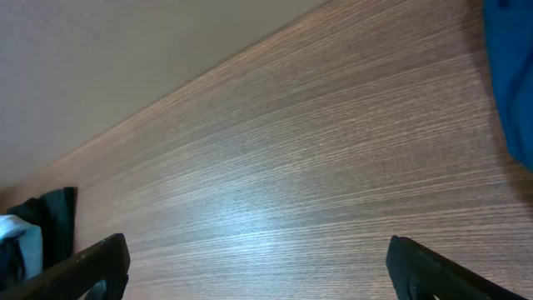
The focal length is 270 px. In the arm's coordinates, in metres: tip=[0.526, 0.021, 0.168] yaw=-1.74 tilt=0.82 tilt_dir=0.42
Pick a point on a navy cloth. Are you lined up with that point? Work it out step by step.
Navy cloth: pixel (519, 65)
Where the gripper would land, going straight down: (364, 226)
Offset right in the image ~ 0.117 m
Offset up in the image ~ 0.114 m
Image right, in the arm's axes = (cos(yaw), sin(yaw)) = (cos(-1.74), sin(-1.74)) = (-0.168, -0.986)
Image up, in the arm's axes = (-sin(yaw), cos(yaw)) = (0.986, -0.168)
Move = offset right * image right + offset up * image up = 0.117 * (-0.168, -0.986) + 0.114 * (0.986, -0.168) = (0.093, -0.135) m
Goal = tip + move = (0.526, 0.021) + (0.093, -0.135) = (0.619, -0.114) m
Distance to move = sqrt(0.093**2 + (-0.135)**2) = 0.164 m
Lined up (within 0.02 m)? 0.164 >= 0.02, so no
